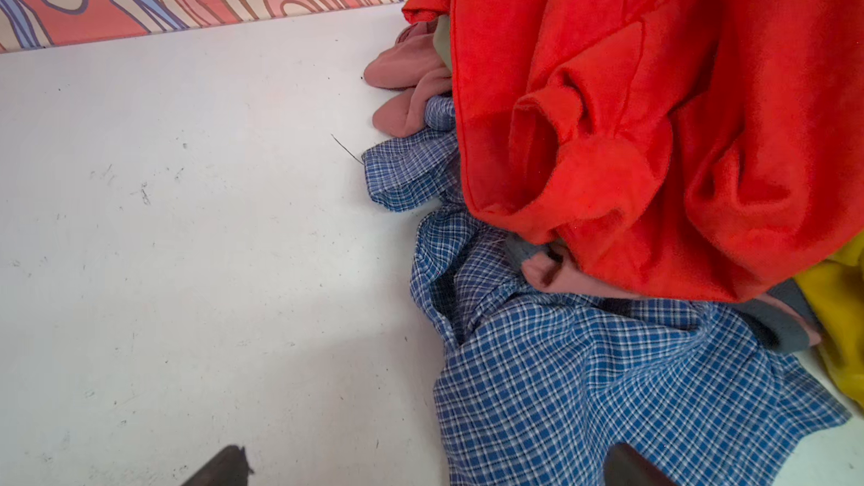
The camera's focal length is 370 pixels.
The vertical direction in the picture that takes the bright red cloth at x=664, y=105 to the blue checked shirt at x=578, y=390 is down.
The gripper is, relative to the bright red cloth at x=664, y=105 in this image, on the left.
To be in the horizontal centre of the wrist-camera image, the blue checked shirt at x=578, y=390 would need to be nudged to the left.
